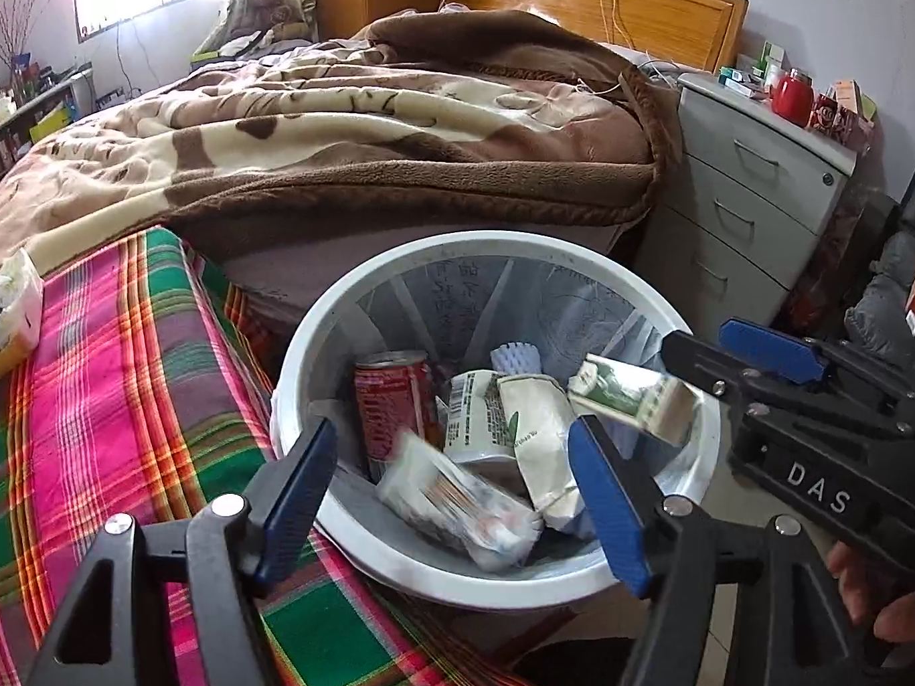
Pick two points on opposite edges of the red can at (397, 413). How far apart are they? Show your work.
Actual size ≈ 4.5 cm
Opposite edges: (362, 420), (433, 407)
Apparent size = √((433 − 362)² + (420 − 407)²) = 72 px
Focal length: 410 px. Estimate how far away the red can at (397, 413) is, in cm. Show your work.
Distance from the camera = focal length × actual size ÷ apparent size = 410 × 4.5 ÷ 72 = 25.6 cm
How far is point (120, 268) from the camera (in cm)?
27.0
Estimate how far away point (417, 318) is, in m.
0.314
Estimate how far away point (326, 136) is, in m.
0.542
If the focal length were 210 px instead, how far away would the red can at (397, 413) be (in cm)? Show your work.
Distance from the camera = focal length × actual size ÷ apparent size = 210 × 4.5 ÷ 72 = 13.1 cm
